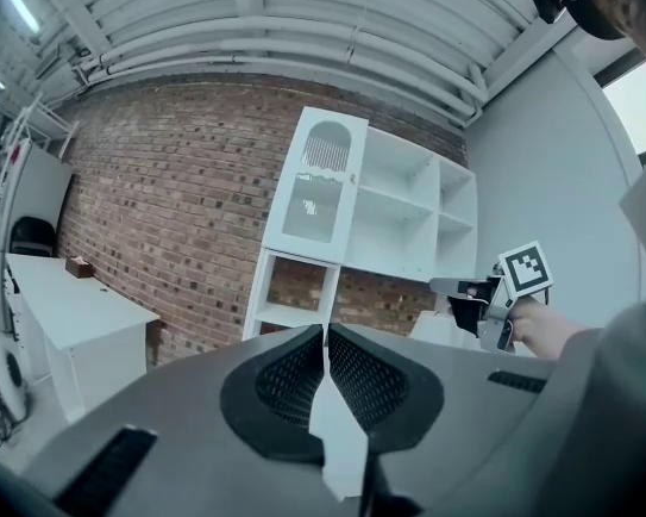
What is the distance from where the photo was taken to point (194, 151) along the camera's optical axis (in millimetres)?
860

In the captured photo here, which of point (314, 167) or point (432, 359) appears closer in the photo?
point (432, 359)

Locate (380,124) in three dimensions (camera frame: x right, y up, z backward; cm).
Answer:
(41.3, 94.5, -104.0)

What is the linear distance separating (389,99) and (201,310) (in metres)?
1.97

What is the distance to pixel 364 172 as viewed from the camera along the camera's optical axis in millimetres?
933

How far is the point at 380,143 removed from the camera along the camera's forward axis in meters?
0.78

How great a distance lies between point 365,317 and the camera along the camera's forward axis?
3.244 ft

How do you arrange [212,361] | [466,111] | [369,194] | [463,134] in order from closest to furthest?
[212,361] → [369,194] → [466,111] → [463,134]

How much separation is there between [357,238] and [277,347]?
0.87 metres

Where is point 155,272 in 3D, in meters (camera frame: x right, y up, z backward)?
(-0.978, -0.103, -0.823)

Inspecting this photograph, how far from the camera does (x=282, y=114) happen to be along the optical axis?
94.5 centimetres

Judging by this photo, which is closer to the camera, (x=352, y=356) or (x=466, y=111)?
(x=352, y=356)

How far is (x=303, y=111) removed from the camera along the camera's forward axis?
0.64m

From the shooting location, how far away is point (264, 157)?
0.93 metres

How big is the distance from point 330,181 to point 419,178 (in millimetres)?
584

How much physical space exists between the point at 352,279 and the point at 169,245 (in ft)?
3.50

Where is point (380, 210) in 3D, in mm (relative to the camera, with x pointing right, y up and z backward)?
(293, 243, -868)

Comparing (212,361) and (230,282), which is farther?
(230,282)

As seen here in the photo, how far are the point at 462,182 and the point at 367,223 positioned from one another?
2.181 ft

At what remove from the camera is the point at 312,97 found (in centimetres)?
97.8

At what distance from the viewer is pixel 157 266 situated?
2.710ft

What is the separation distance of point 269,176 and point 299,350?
1030 mm

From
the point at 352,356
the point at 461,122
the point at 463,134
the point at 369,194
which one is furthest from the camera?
the point at 463,134
